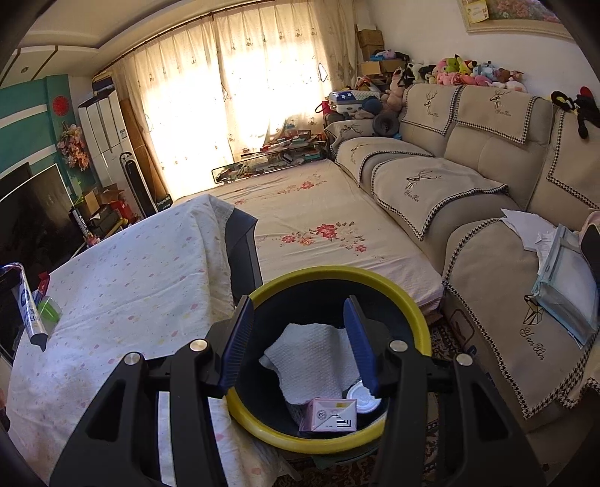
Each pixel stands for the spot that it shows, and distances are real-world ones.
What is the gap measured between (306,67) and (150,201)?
2370 mm

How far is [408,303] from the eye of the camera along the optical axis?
237mm

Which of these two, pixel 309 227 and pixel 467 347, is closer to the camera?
pixel 467 347

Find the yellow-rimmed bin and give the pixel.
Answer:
(409, 296)

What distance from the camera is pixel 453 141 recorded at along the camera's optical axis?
113.8 cm

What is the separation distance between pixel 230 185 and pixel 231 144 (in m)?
0.65

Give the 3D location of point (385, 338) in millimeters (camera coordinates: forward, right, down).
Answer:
(82, 35, 37)

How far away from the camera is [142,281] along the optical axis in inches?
11.43

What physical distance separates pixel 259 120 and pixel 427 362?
2855 mm

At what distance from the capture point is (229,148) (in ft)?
8.38

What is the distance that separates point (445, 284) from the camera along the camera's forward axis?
0.70 metres

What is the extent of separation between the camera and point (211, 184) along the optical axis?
2.73 meters

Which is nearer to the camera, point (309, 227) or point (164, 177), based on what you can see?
point (309, 227)

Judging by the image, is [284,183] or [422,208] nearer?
[422,208]

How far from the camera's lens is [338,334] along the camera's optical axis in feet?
0.98

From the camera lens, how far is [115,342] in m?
0.20

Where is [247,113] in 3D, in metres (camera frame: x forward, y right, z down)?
(2.356, -0.595, -1.545)

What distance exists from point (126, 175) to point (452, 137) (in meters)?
2.91
